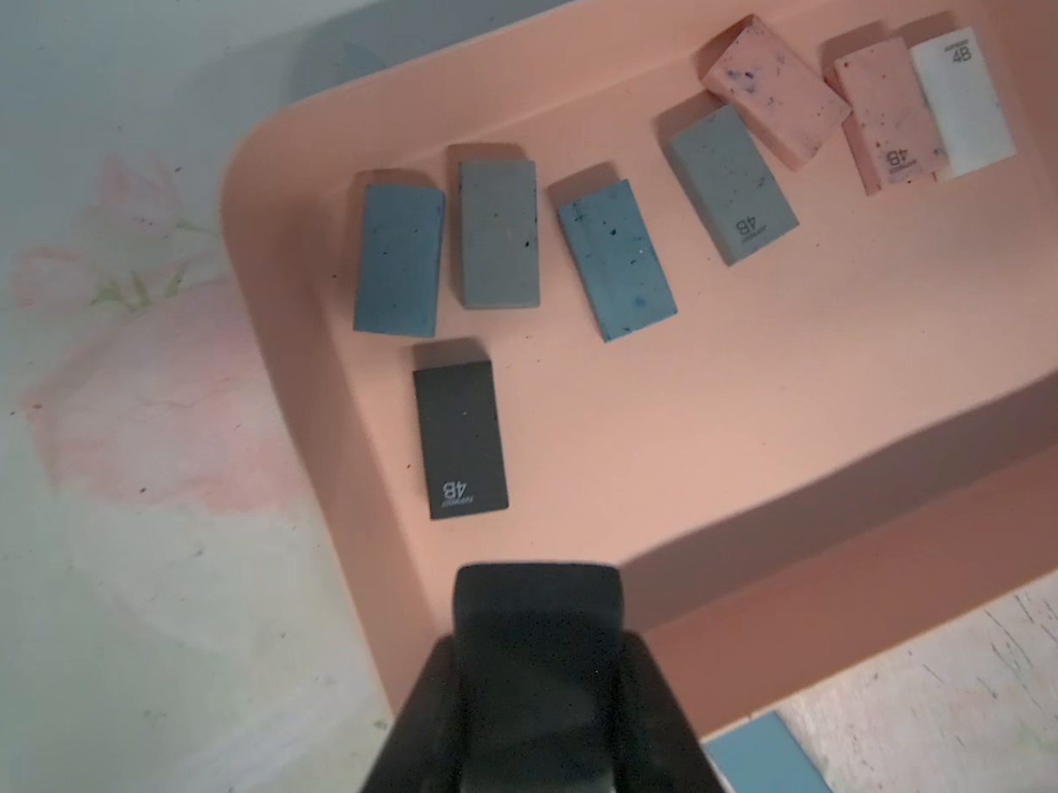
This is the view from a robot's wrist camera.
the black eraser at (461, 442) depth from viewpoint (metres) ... 0.180
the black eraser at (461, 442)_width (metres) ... 0.025
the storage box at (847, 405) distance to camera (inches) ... 7.7
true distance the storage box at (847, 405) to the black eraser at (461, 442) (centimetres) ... 13.1
